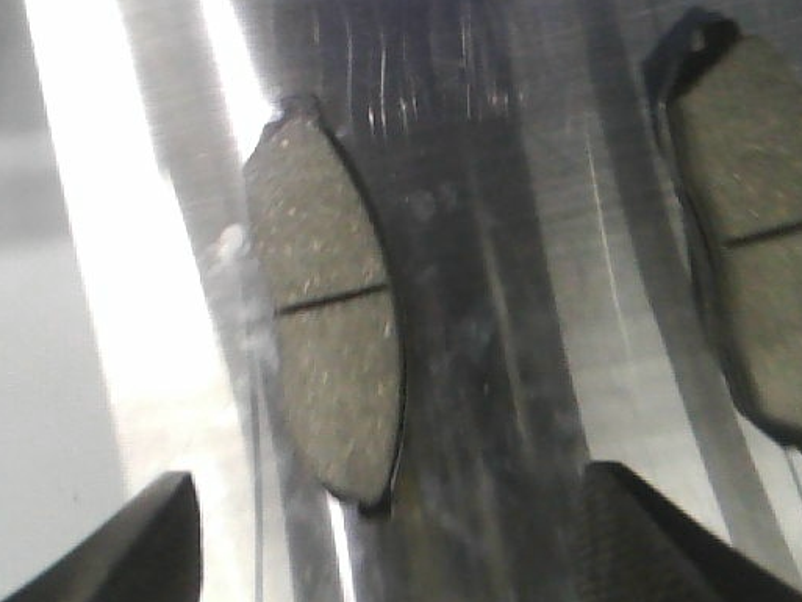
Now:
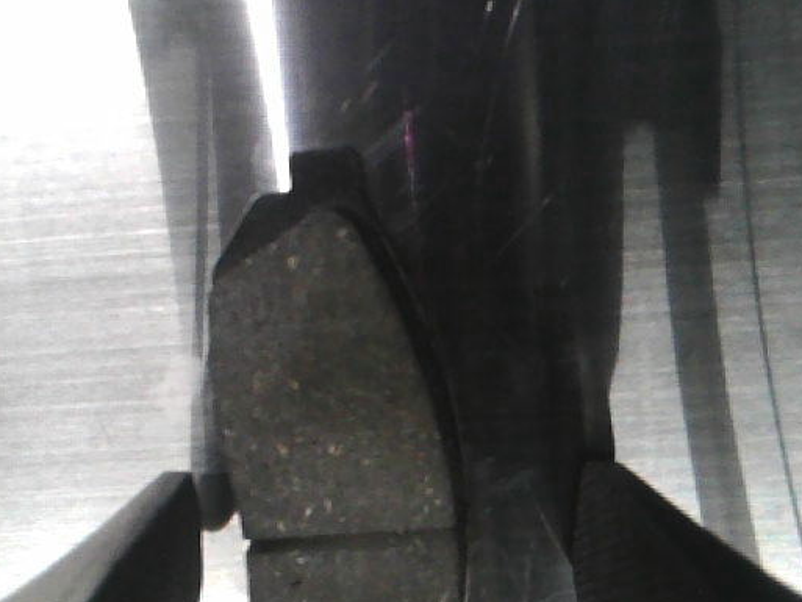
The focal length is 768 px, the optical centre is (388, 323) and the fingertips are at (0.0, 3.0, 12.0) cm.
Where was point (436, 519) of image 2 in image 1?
[377, 278]
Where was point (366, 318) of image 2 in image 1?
[325, 168]
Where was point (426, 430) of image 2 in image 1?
[365, 227]
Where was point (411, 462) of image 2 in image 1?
[359, 246]
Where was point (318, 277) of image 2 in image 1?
[299, 149]
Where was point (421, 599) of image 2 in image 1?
[375, 330]
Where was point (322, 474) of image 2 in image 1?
[311, 262]
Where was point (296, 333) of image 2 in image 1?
[289, 182]
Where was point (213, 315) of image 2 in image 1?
[245, 179]
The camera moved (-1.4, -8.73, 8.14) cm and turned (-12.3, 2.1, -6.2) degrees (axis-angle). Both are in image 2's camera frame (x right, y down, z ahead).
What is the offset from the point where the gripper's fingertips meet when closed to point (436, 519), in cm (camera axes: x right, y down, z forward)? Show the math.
Same point in image 1: (377, 278)
Lens distortion: small
With the camera's turn undone = (377, 278) rotated by (12.3, -2.1, 6.2) degrees = (362, 105)
Shift in y = 105 - 519 = -414 px
Pixels from centre = 105 - 323 = -218 px
Depth = (focal length * move down - pixels from centre * move ahead) / shift = (768 * (-8.73) - (-218) * 8.14) / (-414) = (-6704.64 - (-1774.52)) / (-414) = -4930.12 / (-414) = 11.9 cm
Right of the camera = (x - centre x) * depth / focal length = (436 - 388) * 11.9 / 768 = 0.7 cm
Down from the camera = (y - centre y) * depth / focal length = (519 - 323) * 11.9 / 768 = 3.0 cm
From the fingertips = (right, down, depth) - fingertips = (0.7, 3.0, 11.9) - (0.0, 3.0, 12.0) = (0.7, 0.0, -0.1) cm
Is that point where the fingertips would close? yes
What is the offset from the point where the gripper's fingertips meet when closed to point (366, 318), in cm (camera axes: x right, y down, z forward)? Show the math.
Same point in image 1: (325, 168)
Lens distortion: small
With the camera's turn undone = (325, 168) rotated by (12.3, -2.1, 6.2) degrees = (319, -23)
Shift in y = -23 - 318 = -341 px
Pixels from centre = -23 - 323 = -346 px
Depth = (focal length * move down - pixels from centre * move ahead) / shift = (768 * (-8.73) - (-346) * 8.14) / (-341) = (-6704.64 - (-2816.44)) / (-341) = -3888.2 / (-341) = 11.4 cm
Right of the camera = (x - centre x) * depth / focal length = (366 - 388) * 11.4 / 768 = -0.3 cm
Down from the camera = (y - centre y) * depth / focal length = (318 - 323) * 11.4 / 768 = -0.1 cm
From the fingertips = (right, down, depth) - fingertips = (-0.3, -0.1, 11.4) - (0.0, 3.0, 12.0) = (-0.3, -3.1, -0.6) cm
Is that point where the fingertips would close? no
